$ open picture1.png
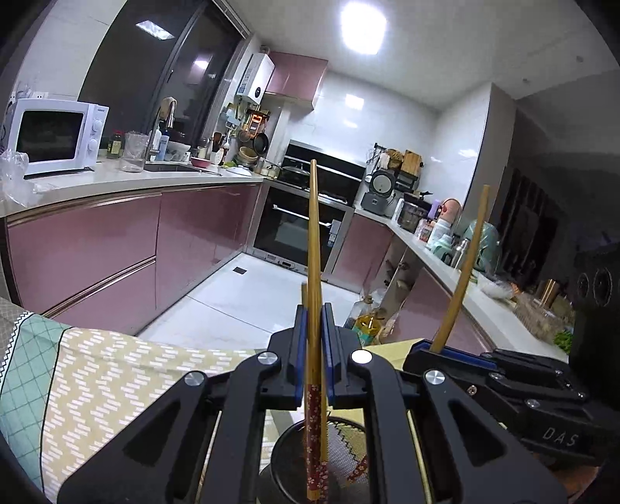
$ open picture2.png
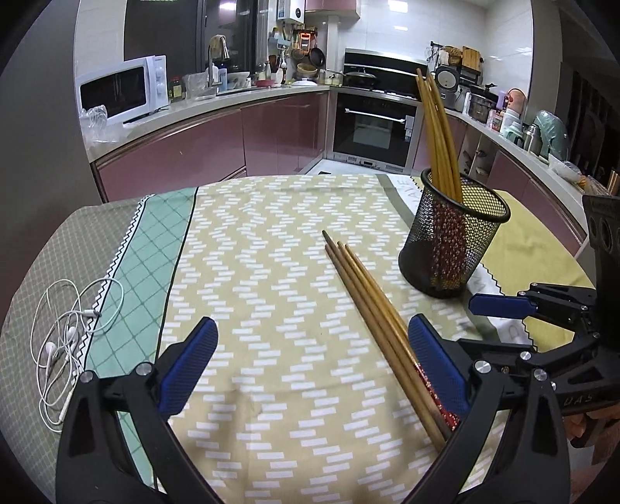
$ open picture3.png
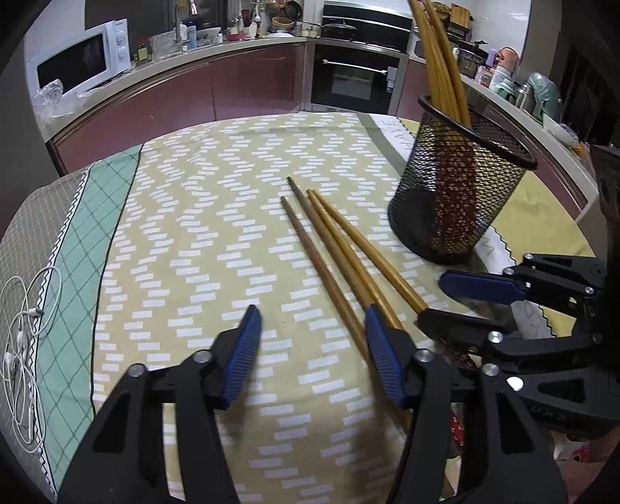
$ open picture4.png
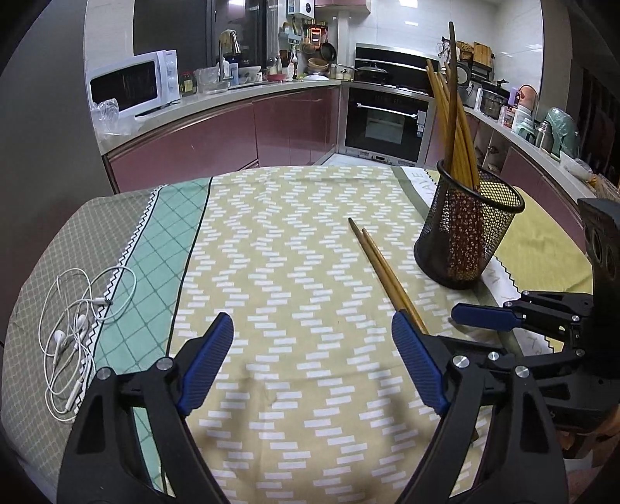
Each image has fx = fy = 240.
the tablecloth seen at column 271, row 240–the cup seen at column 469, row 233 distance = 0.19 m
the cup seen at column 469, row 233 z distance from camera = 0.17 m
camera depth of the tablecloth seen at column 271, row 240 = 0.24 m
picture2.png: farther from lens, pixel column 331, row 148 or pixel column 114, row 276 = pixel column 331, row 148
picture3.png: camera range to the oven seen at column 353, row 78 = 1.72 m
